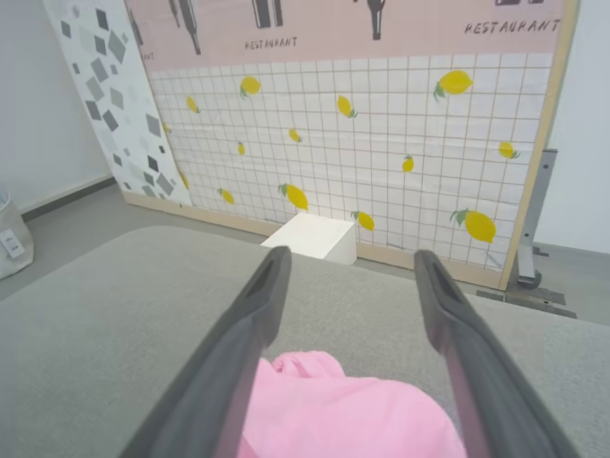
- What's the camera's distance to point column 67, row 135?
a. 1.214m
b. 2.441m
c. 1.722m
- c.
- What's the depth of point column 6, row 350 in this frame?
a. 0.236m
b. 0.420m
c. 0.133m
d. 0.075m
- b.
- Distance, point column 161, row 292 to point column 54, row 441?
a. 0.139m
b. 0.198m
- b.
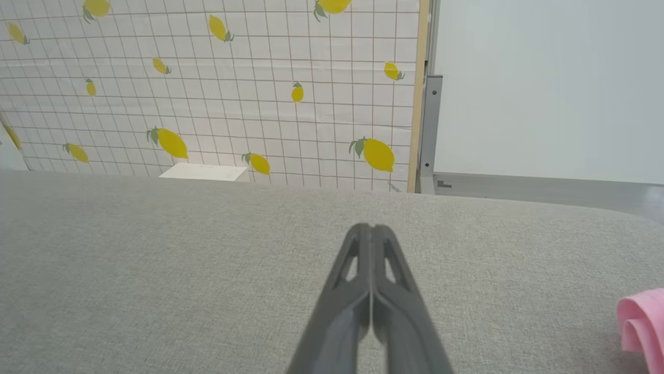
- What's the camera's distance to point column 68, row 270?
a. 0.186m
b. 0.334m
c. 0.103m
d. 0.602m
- b.
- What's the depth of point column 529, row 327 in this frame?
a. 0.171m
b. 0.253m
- b.
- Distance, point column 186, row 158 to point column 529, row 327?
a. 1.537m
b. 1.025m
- b.
